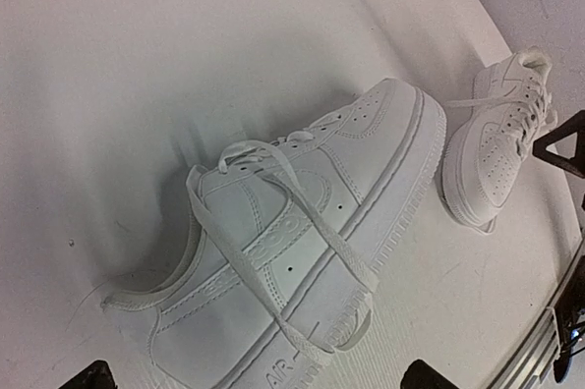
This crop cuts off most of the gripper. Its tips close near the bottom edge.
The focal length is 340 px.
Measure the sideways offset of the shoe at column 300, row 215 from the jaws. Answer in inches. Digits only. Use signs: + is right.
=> +0.8
